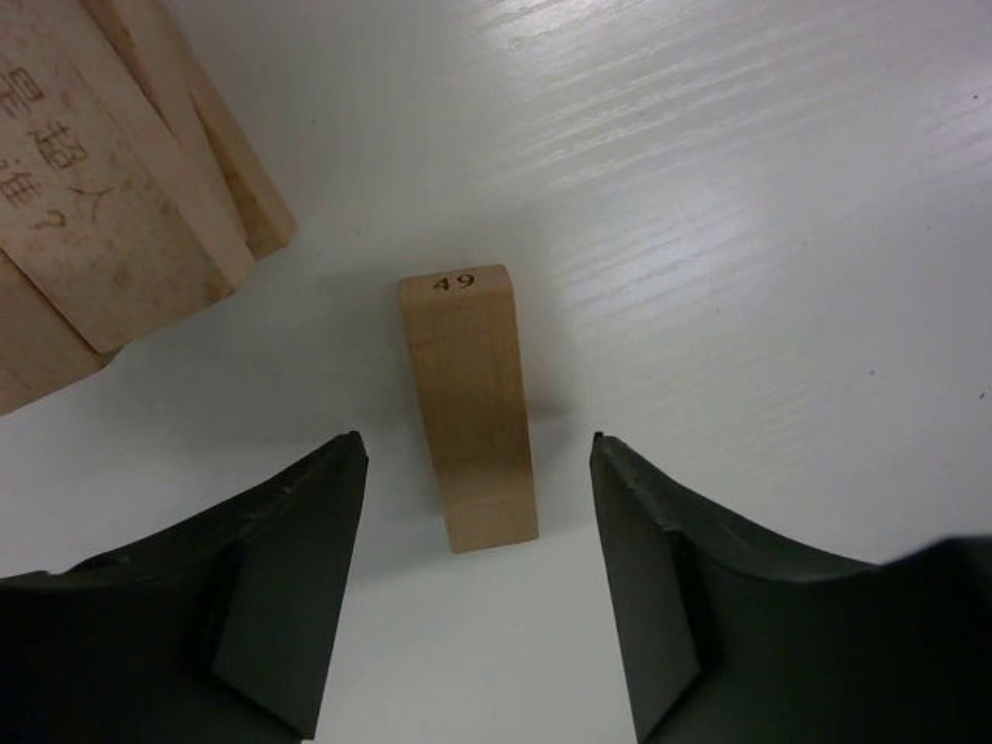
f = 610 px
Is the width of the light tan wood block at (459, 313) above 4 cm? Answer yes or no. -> no
